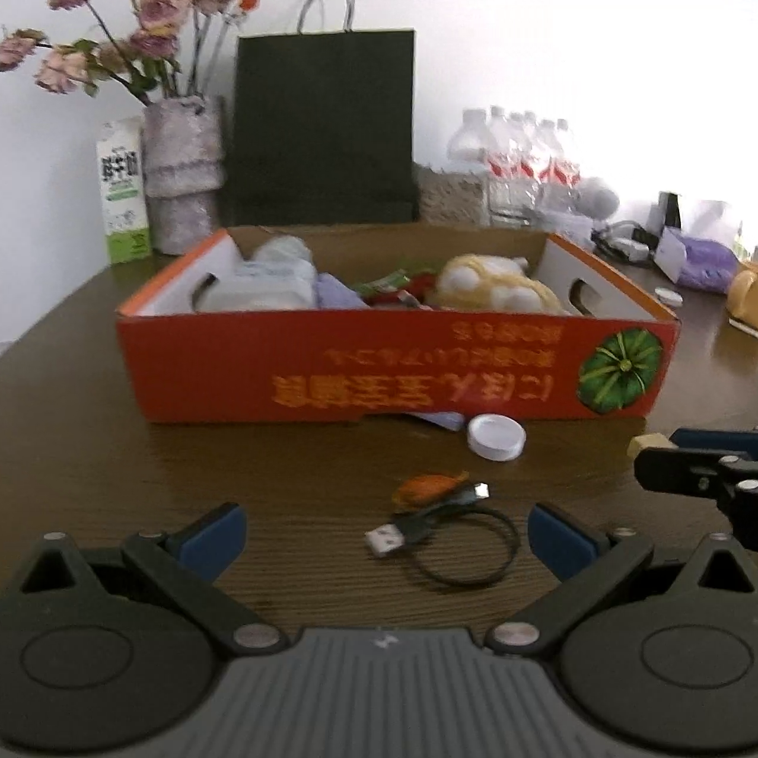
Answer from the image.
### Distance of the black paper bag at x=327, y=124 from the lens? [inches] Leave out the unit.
20.7

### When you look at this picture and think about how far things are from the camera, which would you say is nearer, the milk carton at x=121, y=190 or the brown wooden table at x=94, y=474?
brown wooden table

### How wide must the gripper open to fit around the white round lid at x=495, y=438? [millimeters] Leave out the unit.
33

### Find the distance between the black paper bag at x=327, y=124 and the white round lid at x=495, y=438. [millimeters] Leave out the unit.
515

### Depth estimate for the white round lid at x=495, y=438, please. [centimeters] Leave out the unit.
23.3

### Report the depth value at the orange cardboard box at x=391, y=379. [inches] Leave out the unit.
9.3

